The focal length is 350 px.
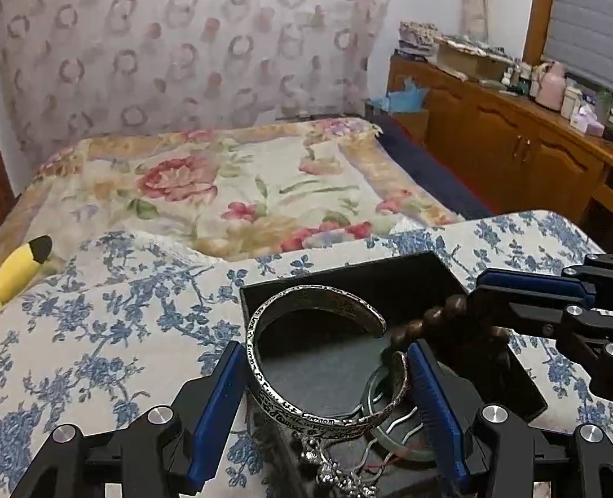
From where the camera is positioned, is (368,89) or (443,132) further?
(368,89)

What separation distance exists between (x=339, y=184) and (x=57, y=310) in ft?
2.726

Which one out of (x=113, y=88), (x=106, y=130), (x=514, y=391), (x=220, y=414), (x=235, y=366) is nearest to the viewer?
(x=220, y=414)

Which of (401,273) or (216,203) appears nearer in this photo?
(401,273)

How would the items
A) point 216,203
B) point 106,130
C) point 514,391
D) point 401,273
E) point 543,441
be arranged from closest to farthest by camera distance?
1. point 543,441
2. point 514,391
3. point 401,273
4. point 216,203
5. point 106,130

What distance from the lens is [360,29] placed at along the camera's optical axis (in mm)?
1753

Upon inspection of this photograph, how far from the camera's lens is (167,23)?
4.741ft

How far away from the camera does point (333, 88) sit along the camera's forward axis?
6.436ft

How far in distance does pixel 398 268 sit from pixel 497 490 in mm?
171

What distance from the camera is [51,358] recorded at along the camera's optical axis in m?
0.197

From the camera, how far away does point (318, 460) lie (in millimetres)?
147

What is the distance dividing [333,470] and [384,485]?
0.033 meters

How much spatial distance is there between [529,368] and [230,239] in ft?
2.063

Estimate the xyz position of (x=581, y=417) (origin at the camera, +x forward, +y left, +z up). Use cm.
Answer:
(17.0, -19.7, -12.1)

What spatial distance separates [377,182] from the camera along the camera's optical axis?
99.2 cm

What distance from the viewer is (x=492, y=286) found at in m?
0.137

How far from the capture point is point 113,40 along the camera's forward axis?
4.538 ft

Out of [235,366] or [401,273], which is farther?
[401,273]

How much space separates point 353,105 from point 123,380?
7.065 feet

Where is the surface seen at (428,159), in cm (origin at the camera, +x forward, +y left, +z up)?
(113.9, -42.4, 31.6)

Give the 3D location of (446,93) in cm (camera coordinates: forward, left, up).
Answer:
(158.8, -72.4, 82.7)

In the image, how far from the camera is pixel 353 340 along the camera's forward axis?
22.6 centimetres

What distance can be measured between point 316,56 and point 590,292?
80.77 inches
